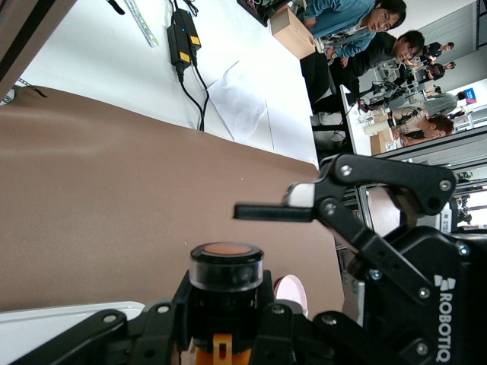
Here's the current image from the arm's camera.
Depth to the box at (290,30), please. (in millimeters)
~1255 mm
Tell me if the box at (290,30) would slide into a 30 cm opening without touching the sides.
Yes
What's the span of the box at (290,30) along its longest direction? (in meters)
~0.244 m
